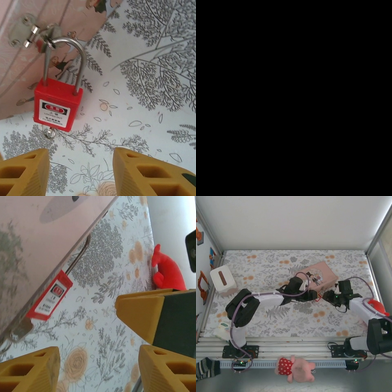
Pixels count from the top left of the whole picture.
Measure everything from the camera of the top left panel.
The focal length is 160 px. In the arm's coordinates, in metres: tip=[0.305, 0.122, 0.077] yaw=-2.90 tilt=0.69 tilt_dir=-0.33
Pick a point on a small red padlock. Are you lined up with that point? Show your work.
Small red padlock: at (57, 104)
Where the gripper would land if it went straight down: (121, 129)
Offset right in the image ≈ -0.042 m
Offset up in the image ≈ 0.024 m
Image right, in the arm's axes = (cos(yaw), sin(yaw)) = (cos(-2.90), sin(-2.90)) = (-0.971, -0.239)
Image up, in the arm's axes = (-sin(yaw), cos(yaw)) = (0.239, -0.971)
Move = offset right × image right + offset up × image up = -0.042 × (-0.971, -0.239) + 0.024 × (0.239, -0.971) = (0.047, -0.013) m
Target = tip + move = (0.305, 0.122) + (0.047, -0.013) = (0.352, 0.109) m
Length of the move = √(0.047² + (-0.013)²) = 0.049 m
Lined up (within 0.02 m)? 0.049 ≥ 0.02, so no
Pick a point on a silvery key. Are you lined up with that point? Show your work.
Silvery key: at (48, 131)
Where the gripper would land if it went straight down: (121, 129)
Offset right in the image ≈ -0.092 m
Offset up in the image ≈ -0.019 m
Image right, in the arm's axes = (cos(yaw), sin(yaw)) = (cos(-2.90), sin(-2.90)) = (-0.971, -0.239)
Image up, in the arm's axes = (-sin(yaw), cos(yaw)) = (0.239, -0.971)
Move = offset right × image right + offset up × image up = -0.092 × (-0.971, -0.239) + (-0.019) × (0.239, -0.971) = (0.085, 0.040) m
Target = tip + move = (0.305, 0.122) + (0.085, 0.040) = (0.390, 0.162) m
Length of the move = √(0.085² + 0.040²) = 0.094 m
Lined up (within 0.02 m)? 0.094 ≥ 0.02, so no
